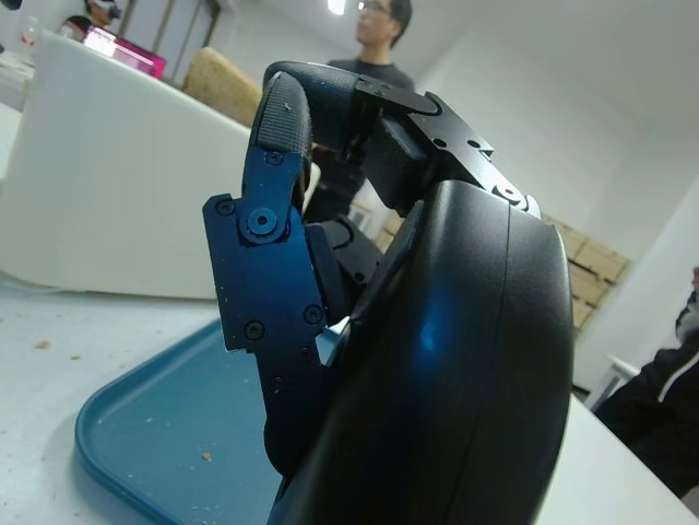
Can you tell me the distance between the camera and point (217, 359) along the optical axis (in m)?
0.268

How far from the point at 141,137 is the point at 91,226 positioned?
3.12 inches

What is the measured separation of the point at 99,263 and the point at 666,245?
391.7 cm

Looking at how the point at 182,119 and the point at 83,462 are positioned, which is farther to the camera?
the point at 182,119

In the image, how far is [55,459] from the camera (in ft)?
0.513

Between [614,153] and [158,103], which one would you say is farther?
[614,153]

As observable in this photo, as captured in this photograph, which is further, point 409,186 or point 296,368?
point 409,186

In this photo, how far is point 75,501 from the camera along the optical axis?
145 mm

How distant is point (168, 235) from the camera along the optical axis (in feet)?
0.924

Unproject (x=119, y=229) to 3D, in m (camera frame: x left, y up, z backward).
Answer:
(0.174, 0.022, -0.261)

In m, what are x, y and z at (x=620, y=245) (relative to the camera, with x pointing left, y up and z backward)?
(-2.652, 0.105, -3.037)

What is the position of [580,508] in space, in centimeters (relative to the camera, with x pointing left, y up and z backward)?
(-23.6, -24.4, -30.9)

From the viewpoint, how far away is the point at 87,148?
230 millimetres

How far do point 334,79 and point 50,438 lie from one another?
0.218 metres

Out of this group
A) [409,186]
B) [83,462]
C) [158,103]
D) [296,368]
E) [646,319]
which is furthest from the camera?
[646,319]

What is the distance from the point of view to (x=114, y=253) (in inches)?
10.48

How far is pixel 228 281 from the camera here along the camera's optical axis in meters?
0.071

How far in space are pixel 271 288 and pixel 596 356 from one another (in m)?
3.922

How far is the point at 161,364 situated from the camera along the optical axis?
23.1 centimetres

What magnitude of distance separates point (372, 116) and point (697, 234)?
3.968m

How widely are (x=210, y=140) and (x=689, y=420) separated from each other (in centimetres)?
151.0

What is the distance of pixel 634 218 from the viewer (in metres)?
3.005

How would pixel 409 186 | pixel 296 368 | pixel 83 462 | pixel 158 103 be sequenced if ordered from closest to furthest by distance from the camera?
pixel 296 368, pixel 409 186, pixel 83 462, pixel 158 103
